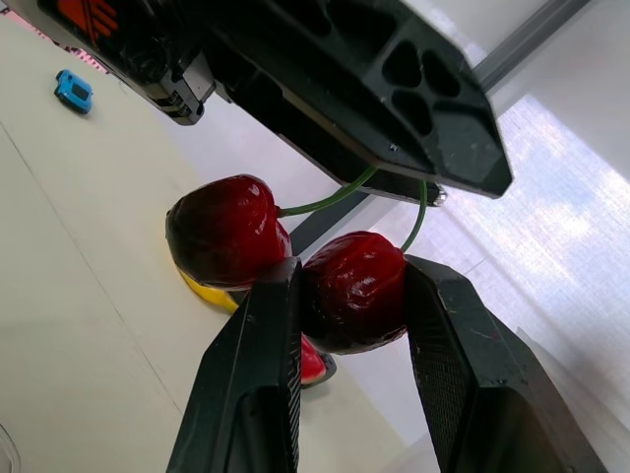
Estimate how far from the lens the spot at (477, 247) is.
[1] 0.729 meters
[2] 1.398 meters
[1]
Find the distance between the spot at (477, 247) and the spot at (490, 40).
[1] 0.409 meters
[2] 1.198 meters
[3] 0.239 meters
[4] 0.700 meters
[1]
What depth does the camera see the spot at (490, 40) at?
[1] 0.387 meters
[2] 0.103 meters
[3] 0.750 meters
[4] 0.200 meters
[3]
